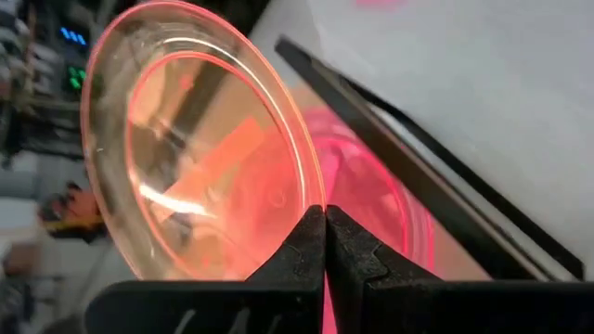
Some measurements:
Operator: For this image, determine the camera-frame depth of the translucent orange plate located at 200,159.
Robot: 17.3 cm.
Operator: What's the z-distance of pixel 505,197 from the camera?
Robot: 25.2 cm.
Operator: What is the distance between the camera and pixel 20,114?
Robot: 340.3 cm.
